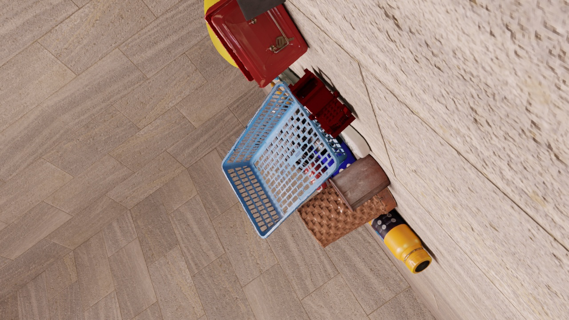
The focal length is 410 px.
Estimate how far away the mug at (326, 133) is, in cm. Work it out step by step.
Edges: (305, 109), (340, 155)
Physical size parallel to the image plane ≈ 14.7 cm
Size in pixels = √((340 - 305)² + (155 - 109)²) = 58 px
Distance from the camera = focal length × physical size / size in pixels = 410 × 14.7 / 58 = 103.9 cm
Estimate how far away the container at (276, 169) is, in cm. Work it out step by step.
Edges: (250, 221), (336, 140)
Physical size parallel to the image plane ≈ 30.4 cm
Size in pixels = √((336 - 250)² + (221 - 140)²) = 118 px
Distance from the camera = focal length × physical size / size in pixels = 410 × 30.4 / 118 = 105.6 cm
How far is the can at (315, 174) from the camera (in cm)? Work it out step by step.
Edges: (310, 163), (326, 187)
Physical size parallel to the image plane ≈ 8.2 cm
Size in pixels = √((326 - 310)² + (187 - 163)²) = 29 px
Distance from the camera = focal length × physical size / size in pixels = 410 × 8.2 / 29 = 115.9 cm
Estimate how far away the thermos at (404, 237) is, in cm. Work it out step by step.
Edges: (381, 214), (424, 269)
Physical size parallel to the image plane ≈ 18.3 cm
Size in pixels = √((424 - 381)² + (269 - 214)²) = 70 px
Distance from the camera = focal length × physical size / size in pixels = 410 × 18.3 / 70 = 107.2 cm
